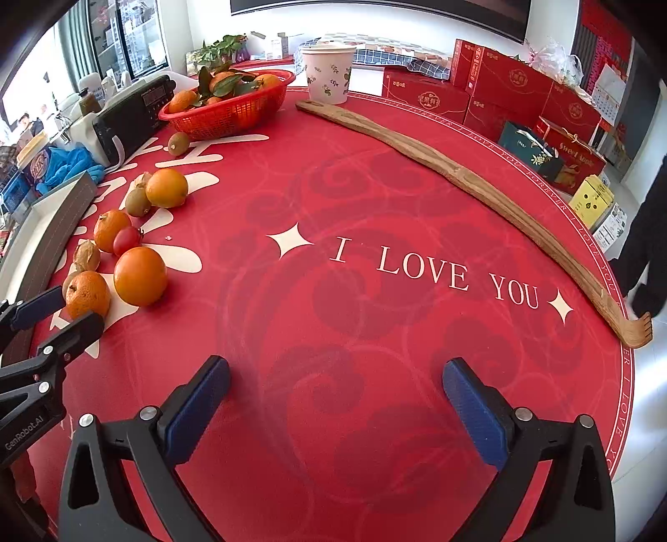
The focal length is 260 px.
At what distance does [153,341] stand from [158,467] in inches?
3.78

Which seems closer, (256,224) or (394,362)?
(394,362)

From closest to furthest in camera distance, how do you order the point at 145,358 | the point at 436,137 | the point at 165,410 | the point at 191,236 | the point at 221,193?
1. the point at 165,410
2. the point at 145,358
3. the point at 191,236
4. the point at 221,193
5. the point at 436,137

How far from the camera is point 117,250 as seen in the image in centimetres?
13.3

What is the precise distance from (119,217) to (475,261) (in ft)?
0.838

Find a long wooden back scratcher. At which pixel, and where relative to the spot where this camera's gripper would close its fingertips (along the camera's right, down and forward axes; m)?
(479, 187), offset (0.116, -0.116, 0.046)

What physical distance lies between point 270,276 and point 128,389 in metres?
0.109

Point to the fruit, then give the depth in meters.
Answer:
[139,275], 0.107 meters

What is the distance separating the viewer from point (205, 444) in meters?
0.091

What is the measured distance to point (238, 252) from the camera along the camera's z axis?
147 mm

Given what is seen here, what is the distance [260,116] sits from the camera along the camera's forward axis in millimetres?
224

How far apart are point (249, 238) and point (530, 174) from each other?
0.306 metres

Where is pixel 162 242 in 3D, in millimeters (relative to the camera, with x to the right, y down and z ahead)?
(-125, -31, 153)

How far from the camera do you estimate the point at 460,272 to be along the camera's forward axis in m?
0.141

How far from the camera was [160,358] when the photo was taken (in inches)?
4.38

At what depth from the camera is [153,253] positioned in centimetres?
11.6

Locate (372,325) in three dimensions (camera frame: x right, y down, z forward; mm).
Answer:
(18, 20, 124)

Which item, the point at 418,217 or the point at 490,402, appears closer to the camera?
the point at 490,402

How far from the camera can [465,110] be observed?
35.79 inches
